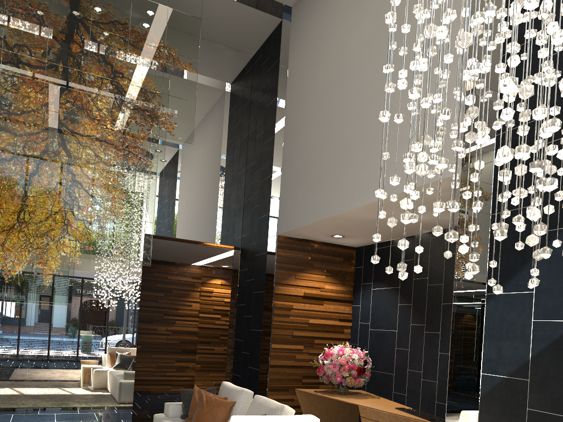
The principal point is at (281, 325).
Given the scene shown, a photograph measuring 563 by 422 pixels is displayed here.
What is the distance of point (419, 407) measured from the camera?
5650mm

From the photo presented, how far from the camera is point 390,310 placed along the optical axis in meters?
6.24

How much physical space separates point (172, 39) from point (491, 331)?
5603 millimetres

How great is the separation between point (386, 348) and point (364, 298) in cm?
89

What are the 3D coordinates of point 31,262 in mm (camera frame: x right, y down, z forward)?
(-2934, -726, 5555)

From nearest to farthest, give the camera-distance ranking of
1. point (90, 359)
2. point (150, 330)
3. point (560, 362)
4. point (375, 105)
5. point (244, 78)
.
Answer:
1. point (560, 362)
2. point (375, 105)
3. point (90, 359)
4. point (244, 78)
5. point (150, 330)

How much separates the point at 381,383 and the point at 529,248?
3.51 meters

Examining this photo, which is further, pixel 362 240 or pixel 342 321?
pixel 342 321

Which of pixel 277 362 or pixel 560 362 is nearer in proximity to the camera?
pixel 560 362

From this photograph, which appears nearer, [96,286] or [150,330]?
[96,286]

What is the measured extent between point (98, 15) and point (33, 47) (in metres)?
0.92

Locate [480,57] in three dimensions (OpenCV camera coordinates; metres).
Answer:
(1.47, -1.97, 3.50)

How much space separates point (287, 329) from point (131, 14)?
4493mm

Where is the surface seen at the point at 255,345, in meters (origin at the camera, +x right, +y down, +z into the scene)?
(-0.38, 0.31, 6.91)

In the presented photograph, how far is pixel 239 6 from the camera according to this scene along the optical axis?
655 centimetres

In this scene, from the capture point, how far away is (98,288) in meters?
6.75

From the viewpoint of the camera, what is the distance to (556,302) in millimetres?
2856

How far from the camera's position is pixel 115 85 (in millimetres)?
5927

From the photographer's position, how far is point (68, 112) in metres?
5.70

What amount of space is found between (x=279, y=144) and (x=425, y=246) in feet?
8.29

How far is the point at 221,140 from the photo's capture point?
7.51 metres

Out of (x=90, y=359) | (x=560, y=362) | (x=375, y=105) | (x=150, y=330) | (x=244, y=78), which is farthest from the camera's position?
(x=150, y=330)

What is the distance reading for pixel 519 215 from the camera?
148cm
